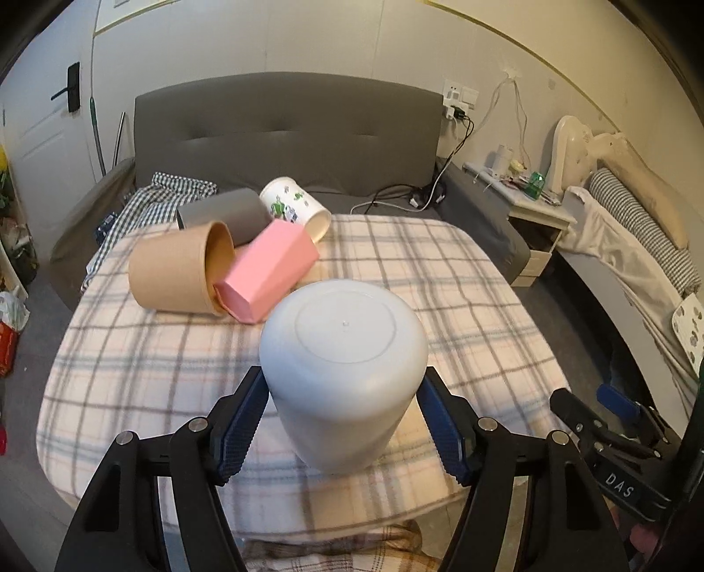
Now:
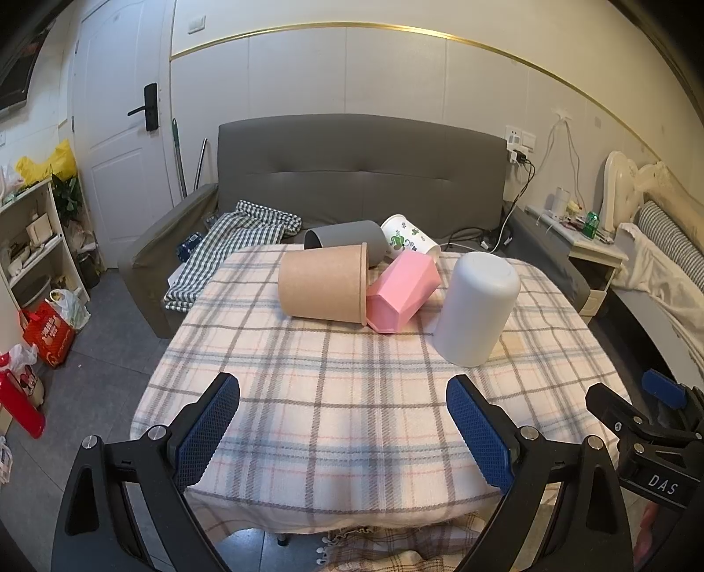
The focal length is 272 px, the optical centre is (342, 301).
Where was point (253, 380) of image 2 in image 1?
[116, 385]
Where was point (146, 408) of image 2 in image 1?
[43, 420]
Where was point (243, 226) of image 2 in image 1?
[157, 200]
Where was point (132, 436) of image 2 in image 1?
[38, 448]
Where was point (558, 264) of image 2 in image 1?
[495, 224]
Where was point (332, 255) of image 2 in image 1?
[175, 240]
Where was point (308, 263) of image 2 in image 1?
[151, 252]
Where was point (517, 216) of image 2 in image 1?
[452, 173]
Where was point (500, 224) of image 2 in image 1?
[433, 181]
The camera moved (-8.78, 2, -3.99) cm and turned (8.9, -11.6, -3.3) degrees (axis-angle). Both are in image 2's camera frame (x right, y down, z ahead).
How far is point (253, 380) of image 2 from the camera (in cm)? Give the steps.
Match in image 1: (116, 385)
Lens distortion: too large to triangulate
Estimated depth ≈ 23.7 cm
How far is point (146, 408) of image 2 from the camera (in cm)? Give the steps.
Match in image 1: (43, 420)
Lens distortion: too large to triangulate
Estimated depth ≈ 19.6 cm
